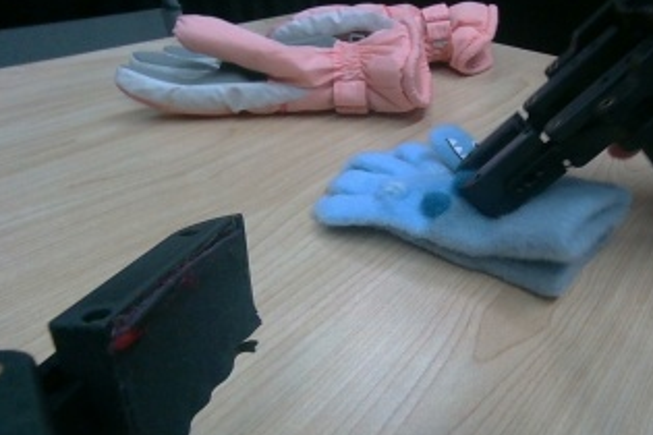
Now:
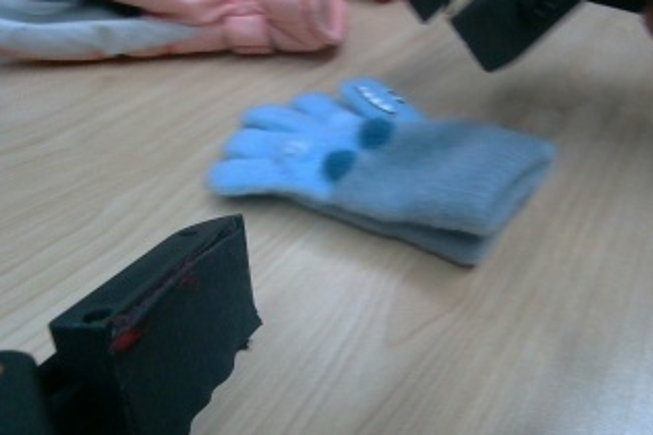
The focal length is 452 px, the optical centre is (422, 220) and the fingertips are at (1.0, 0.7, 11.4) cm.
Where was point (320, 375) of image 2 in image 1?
[414, 381]
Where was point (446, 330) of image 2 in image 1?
[531, 352]
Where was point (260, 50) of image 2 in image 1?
[359, 110]
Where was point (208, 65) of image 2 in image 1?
[313, 122]
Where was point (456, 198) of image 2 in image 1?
[539, 229]
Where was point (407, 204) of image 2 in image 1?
[495, 237]
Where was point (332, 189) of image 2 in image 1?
[427, 225]
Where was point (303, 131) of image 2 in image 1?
[401, 174]
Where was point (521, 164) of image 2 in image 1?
[599, 202]
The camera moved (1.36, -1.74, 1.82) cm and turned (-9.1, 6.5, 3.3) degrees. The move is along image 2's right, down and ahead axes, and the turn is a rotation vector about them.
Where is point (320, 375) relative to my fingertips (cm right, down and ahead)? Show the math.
Match in image 1: (414, 381)
Lens distortion: small
Corrected for the turn = (414, 381) rotated by (9.1, -6.5, -3.3) degrees = (371, 306)
Disparity in y = 306 − 375 = -69 px
Pixels from centre = 306 − 220 = 86 px
Depth = (focal length × move down − pixels from centre × move ahead) / disparity = (452 × (-1.74) − 86 × 1.82) / (-69) = (-786.48 − 156.52) / (-69) = -943 / (-69) = 13.7 cm
Right of the camera = (x − centre x) × depth / focal length = (320 − 422) × 13.7 / 452 = -3.1 cm
Down from the camera = (y − centre y) × depth / focal length = (375 − 220) × 13.7 / 452 = 4.7 cm
Offset = (right, down, depth) − fingertips = (-3.1, 4.7, 13.7) − (1.0, 0.7, 11.4) = (-4.1, 4.0, 2.3) cm
Between the fingers? no
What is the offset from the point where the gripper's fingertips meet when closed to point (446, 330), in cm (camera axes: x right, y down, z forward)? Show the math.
Match in image 1: (531, 352)
Lens distortion: small
Corrected for the turn = (531, 352) rotated by (9.1, -6.5, -3.3) degrees = (480, 270)
Disparity in y = 270 − 330 = -60 px
Pixels from centre = 270 − 220 = 50 px
Depth = (focal length × move down − pixels from centre × move ahead) / disparity = (452 × (-1.74) − 50 × 1.82) / (-60) = (-786.48 − 91) / (-60) = -877.48 / (-60) = 14.6 cm
Right of the camera = (x − centre x) × depth / focal length = (446 − 422) × 14.6 / 452 = 0.8 cm
Down from the camera = (y − centre y) × depth / focal length = (330 − 220) × 14.6 / 452 = 3.6 cm
Offset = (right, down, depth) − fingertips = (0.8, 3.6, 14.6) − (1.0, 0.7, 11.4) = (-0.2, 2.9, 3.2) cm
Between the fingers? no
